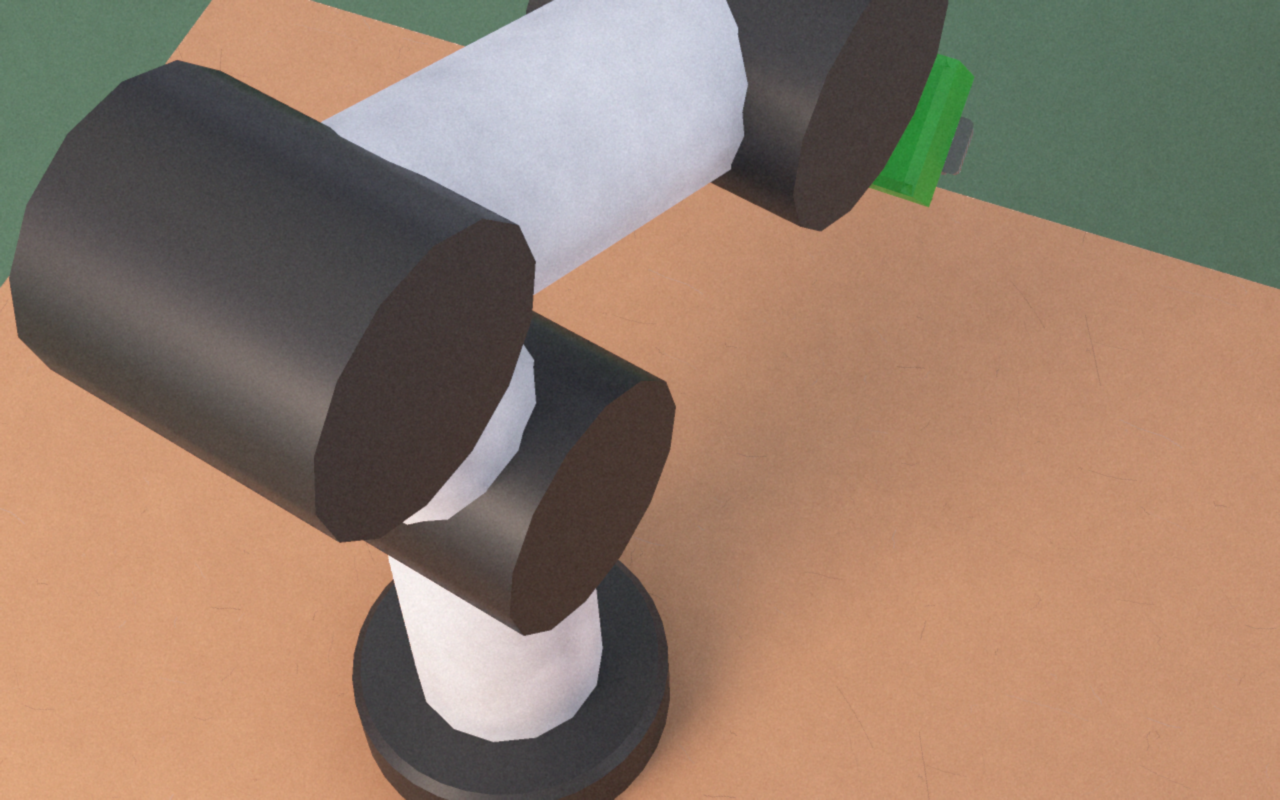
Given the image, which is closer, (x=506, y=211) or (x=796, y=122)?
(x=506, y=211)

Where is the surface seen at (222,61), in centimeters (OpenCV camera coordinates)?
(-21.7, -17.6, 116.8)

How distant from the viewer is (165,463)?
1.026m

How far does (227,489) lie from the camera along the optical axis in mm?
1017

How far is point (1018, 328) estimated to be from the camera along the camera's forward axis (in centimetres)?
105.1

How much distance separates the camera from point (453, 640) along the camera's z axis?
83.8cm

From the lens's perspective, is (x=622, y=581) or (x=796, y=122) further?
(x=622, y=581)

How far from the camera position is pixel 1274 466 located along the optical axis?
3.290 ft

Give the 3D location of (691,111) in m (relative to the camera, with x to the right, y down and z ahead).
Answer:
(0.016, -0.089, 0.696)

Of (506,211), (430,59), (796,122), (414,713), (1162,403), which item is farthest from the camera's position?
(430,59)

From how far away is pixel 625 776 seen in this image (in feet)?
2.990

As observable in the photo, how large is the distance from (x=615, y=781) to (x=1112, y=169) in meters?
1.143

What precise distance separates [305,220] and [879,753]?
0.436 meters

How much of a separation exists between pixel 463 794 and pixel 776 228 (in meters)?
0.341

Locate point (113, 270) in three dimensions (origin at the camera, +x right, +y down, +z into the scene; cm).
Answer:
(-14.0, -3.4, 59.7)

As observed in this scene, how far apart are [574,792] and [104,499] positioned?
273mm

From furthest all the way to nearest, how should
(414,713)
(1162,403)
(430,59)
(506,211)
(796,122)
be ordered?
(430,59)
(1162,403)
(414,713)
(796,122)
(506,211)

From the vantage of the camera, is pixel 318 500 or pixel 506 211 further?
pixel 506 211

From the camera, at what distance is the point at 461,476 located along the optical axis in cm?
71.0

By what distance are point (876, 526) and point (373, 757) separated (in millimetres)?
242

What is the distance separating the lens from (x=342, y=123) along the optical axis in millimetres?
642

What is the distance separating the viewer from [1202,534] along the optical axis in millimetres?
984

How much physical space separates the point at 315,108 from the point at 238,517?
245 millimetres
